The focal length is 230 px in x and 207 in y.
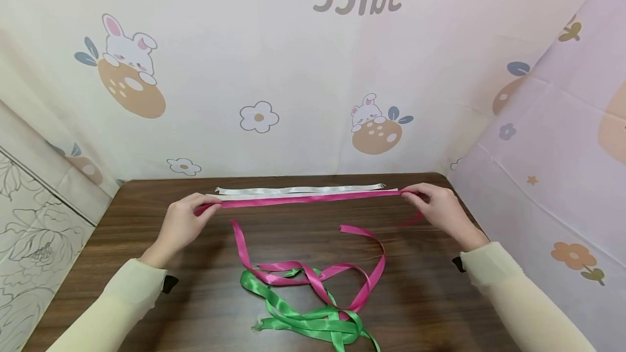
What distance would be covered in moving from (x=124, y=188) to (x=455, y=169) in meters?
0.972

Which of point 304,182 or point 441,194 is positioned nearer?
point 441,194

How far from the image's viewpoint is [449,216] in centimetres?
40.5

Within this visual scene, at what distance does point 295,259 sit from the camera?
0.531m

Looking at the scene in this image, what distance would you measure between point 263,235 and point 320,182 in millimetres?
253

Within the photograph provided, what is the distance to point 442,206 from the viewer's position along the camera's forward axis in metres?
0.414

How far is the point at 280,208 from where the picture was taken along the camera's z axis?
61.3cm

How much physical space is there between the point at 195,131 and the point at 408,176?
2.167 feet

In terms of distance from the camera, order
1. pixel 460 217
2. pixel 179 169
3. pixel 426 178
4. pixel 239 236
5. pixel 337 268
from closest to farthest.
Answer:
pixel 460 217, pixel 337 268, pixel 239 236, pixel 179 169, pixel 426 178

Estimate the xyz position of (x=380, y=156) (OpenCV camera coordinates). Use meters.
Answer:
(0.226, -0.067, 0.684)

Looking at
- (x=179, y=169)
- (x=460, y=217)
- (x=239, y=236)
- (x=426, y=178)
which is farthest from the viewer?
(x=426, y=178)

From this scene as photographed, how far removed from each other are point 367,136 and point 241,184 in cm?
39.0

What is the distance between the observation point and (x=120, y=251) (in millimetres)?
520

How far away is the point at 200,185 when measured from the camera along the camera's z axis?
663 millimetres

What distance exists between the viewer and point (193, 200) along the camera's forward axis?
0.437 metres

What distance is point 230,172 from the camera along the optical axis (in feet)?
2.136

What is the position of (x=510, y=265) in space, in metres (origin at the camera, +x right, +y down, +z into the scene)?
(0.315, 0.152, 0.350)

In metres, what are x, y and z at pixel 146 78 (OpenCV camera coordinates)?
(-0.292, -0.201, 0.420)

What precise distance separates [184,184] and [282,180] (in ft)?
0.933

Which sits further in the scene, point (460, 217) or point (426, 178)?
point (426, 178)

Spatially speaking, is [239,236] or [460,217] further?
[239,236]

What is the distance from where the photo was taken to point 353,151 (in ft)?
2.185

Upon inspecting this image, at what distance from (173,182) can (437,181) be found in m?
0.817
